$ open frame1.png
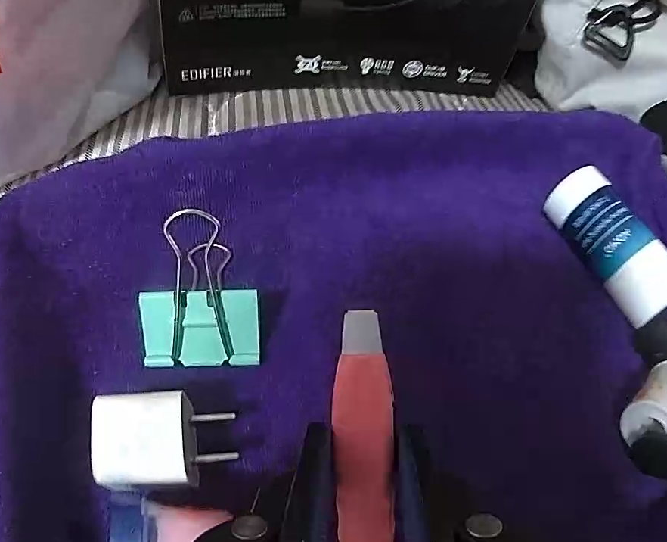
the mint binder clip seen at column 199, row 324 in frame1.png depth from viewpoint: 15.1 centimeters
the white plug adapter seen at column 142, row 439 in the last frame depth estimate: 11.6 centimeters
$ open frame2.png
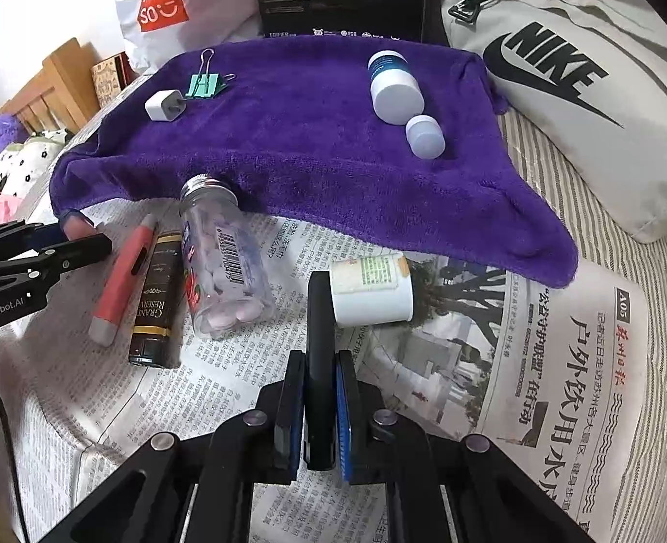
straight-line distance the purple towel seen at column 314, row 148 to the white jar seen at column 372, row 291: 11.6 centimeters
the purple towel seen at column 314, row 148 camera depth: 18.7 centimeters
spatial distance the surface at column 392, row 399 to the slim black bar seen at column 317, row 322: 4.6 centimeters
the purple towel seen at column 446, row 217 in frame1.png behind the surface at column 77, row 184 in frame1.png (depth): 4.8 centimeters
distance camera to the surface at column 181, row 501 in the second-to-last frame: 12.9 centimeters
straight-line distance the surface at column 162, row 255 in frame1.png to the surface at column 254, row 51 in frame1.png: 13.1 centimeters
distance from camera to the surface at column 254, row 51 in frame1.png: 23.5 centimeters
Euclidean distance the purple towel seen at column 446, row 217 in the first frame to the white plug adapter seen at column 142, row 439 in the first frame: 15.7 centimeters
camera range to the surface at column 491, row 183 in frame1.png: 22.1 centimeters
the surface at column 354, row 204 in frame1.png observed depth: 20.4 centimeters
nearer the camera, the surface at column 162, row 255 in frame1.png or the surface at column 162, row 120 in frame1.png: the surface at column 162, row 255 in frame1.png
